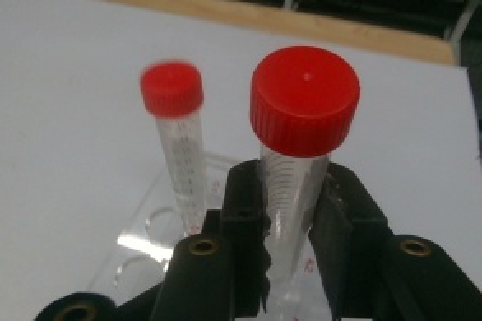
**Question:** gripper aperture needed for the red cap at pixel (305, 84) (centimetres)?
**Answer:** 1.6

